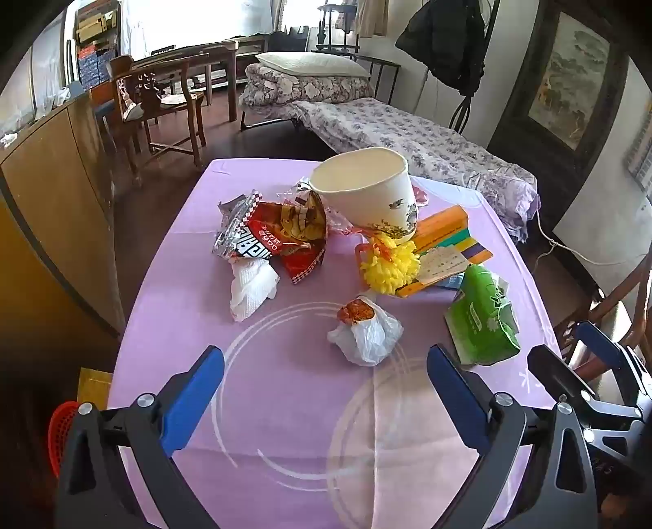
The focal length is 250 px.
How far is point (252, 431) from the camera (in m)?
0.144
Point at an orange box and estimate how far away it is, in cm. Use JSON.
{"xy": [443, 231], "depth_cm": 22.0}
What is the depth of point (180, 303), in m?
0.194
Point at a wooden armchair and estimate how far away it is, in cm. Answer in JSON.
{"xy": [163, 105], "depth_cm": 79.3}
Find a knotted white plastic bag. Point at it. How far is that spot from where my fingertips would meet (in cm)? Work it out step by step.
Where the fingertips would meet: at (326, 342), depth ≈ 13.1 cm
Knotted white plastic bag: at (366, 333), depth ≈ 17.0 cm
Forward = object depth - fingertip depth = 17.0 - 13.1 = 3.9 cm
Right of the fingertips ≈ 2.8 cm
Down from the fingertips ≈ 0.5 cm
Straight-line distance = sqrt(forward^2 + right^2 + down^2) = sqrt(3.9^2 + 2.8^2 + 0.5^2) = 4.8 cm
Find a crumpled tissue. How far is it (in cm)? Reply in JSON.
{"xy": [253, 288], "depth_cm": 19.0}
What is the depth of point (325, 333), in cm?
19.7
